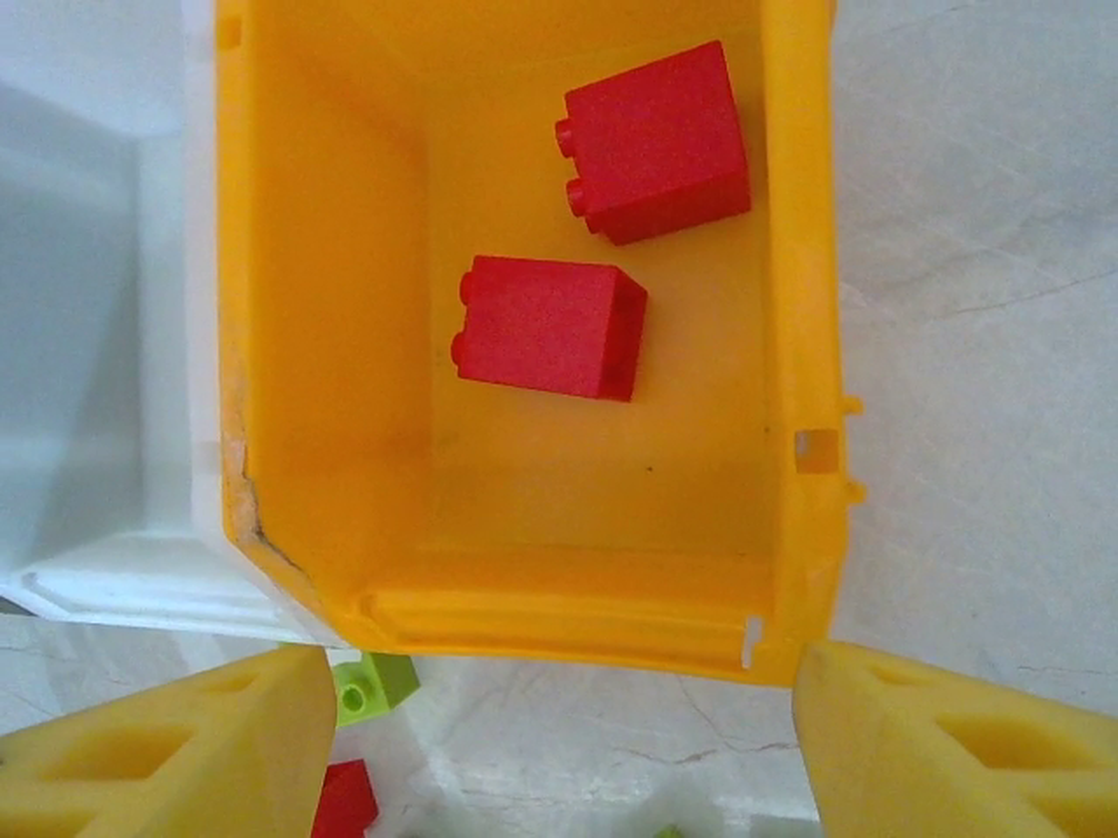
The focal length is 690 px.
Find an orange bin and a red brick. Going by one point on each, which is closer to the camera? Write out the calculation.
Orange bin: pixel (804, 350), depth ≈ 11.0 cm
Red brick: pixel (345, 800), depth ≈ 21.3 cm
Comparison: 11.0 < 21.3
Answer: orange bin
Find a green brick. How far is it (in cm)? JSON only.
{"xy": [374, 681], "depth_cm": 20.4}
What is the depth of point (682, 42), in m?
0.189
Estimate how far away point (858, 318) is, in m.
0.180
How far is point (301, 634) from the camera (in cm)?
19.2
